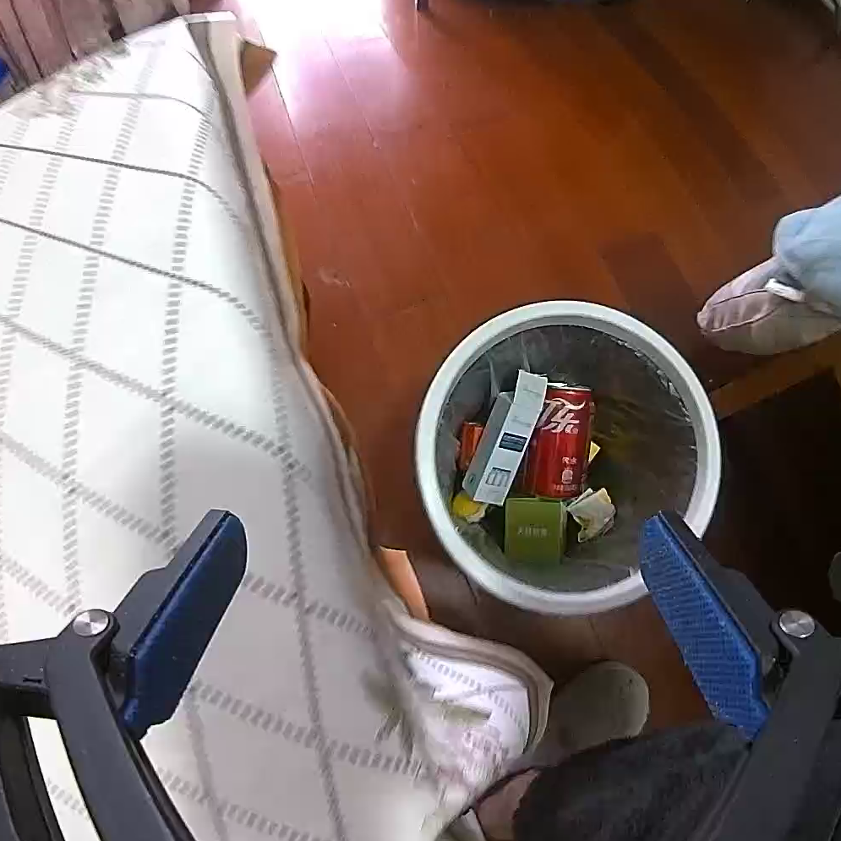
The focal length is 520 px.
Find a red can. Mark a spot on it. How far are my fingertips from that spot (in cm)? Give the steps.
Where the fingertips would meet: pixel (438, 501), depth: about 13.1 cm
Red can: pixel (559, 448), depth: about 48.5 cm
Ahead = object depth - fingertip depth = 48.5 - 13.1 = 35.4 cm
Right of the fingertips: about 11.6 cm
Down from the fingertips: about 4.4 cm
Distance = sqrt(ahead^2 + right^2 + down^2) = sqrt(35.4^2 + 11.6^2 + 4.4^2) = 37.5 cm
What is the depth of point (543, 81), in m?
0.874
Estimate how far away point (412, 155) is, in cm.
79.8
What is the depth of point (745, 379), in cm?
49.9
